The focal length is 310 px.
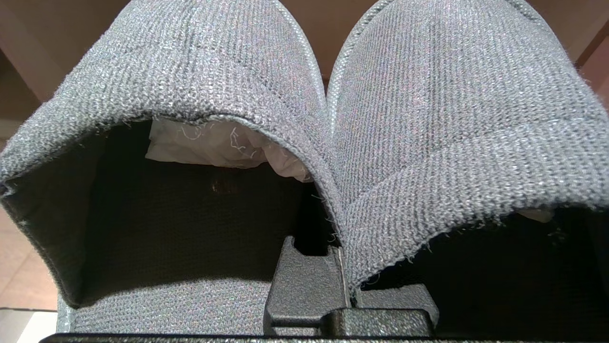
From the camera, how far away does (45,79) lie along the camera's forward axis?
73.9 cm

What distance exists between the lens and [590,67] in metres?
0.588

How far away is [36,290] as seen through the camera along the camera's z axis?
26.77 inches
